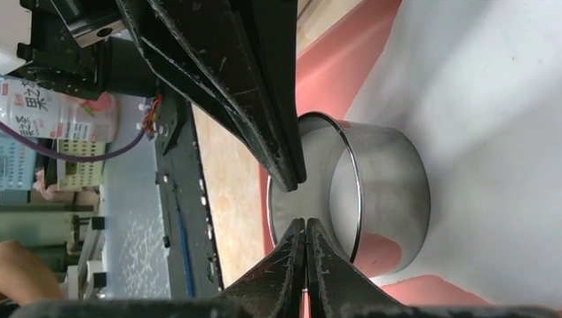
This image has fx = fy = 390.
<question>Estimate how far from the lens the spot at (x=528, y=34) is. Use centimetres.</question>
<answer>10.0 centimetres.</answer>
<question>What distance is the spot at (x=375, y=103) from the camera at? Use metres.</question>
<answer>0.173 metres.</answer>
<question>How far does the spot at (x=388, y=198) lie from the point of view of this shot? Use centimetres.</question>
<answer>13.0 centimetres.</answer>
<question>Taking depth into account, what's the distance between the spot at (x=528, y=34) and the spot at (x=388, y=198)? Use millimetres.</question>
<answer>65 millimetres.</answer>
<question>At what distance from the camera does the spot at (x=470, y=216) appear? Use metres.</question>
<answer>0.121 metres.</answer>
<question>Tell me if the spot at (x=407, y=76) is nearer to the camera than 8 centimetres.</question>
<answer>No.</answer>
